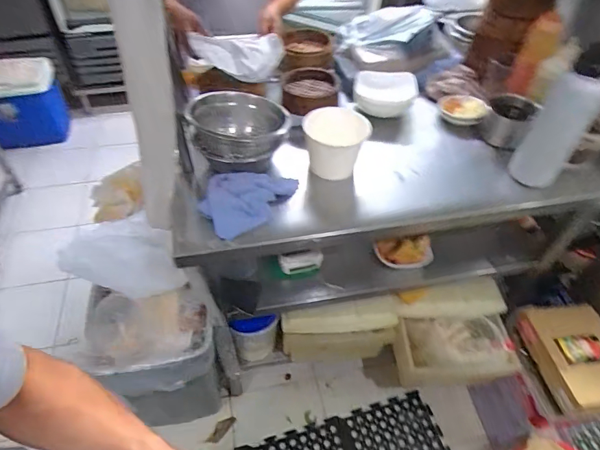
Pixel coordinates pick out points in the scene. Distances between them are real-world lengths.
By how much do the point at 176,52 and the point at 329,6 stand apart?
1.531m

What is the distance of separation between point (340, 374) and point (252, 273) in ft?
1.999

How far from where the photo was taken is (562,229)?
1041mm

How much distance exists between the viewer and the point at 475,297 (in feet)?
3.796

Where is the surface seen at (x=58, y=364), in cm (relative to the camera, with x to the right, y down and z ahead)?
(-24.4, 14.0, 40.9)

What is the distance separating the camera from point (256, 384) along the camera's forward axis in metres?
1.398

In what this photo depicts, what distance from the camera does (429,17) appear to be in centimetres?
112.7

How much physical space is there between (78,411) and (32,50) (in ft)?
6.652

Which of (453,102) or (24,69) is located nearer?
(453,102)

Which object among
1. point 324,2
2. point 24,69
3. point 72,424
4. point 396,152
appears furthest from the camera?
point 324,2

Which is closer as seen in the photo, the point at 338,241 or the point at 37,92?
the point at 338,241

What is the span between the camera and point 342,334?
1152 mm

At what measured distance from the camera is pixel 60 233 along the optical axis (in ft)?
5.677

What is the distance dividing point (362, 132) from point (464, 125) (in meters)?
0.365

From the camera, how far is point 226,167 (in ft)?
2.754

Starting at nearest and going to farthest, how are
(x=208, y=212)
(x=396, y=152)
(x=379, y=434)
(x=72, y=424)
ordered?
1. (x=72, y=424)
2. (x=208, y=212)
3. (x=396, y=152)
4. (x=379, y=434)

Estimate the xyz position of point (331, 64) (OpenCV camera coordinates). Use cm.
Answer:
(8.6, -44.3, 111.9)

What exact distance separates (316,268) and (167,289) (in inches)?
14.80

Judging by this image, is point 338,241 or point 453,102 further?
point 453,102

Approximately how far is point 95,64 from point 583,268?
7.324ft

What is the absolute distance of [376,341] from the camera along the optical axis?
1.159 metres

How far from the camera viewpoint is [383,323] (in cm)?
112.5

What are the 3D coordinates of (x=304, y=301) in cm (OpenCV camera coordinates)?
(1.2, 19.7, 104.7)
